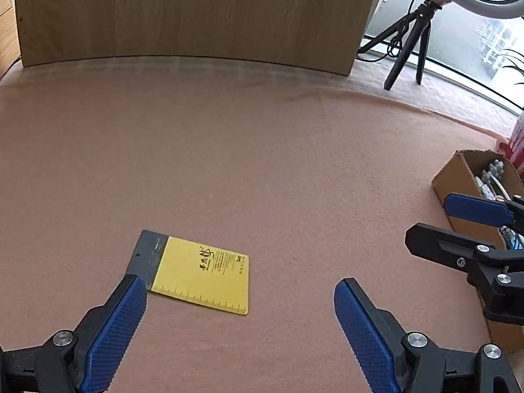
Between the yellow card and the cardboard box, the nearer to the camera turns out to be the yellow card.
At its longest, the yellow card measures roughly 7.5 cm.
